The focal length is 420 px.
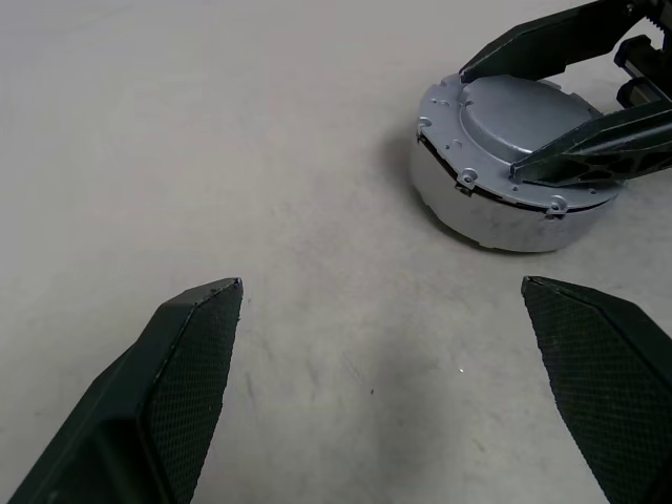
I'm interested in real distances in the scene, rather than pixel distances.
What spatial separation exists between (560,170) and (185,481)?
0.150 meters

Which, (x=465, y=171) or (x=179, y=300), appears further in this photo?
(x=465, y=171)

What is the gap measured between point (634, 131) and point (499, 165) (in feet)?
0.145

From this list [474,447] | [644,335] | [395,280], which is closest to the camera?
[644,335]

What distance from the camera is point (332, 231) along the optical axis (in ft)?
0.589

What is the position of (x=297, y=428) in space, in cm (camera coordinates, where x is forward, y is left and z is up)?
(13.2, 1.3, -5.6)

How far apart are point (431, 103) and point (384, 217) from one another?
54 millimetres

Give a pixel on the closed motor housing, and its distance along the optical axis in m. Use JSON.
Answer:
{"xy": [515, 169], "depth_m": 0.152}

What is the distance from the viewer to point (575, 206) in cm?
15.0

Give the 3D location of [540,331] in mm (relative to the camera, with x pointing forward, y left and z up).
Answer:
(95, -47, -18)

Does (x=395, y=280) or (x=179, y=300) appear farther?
(x=395, y=280)

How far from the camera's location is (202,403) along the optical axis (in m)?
0.074

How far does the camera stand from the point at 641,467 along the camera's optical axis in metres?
0.063

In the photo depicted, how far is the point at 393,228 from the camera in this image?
0.598 ft

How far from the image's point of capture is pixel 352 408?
136mm

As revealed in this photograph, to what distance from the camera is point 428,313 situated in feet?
0.521

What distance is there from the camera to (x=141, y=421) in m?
0.056
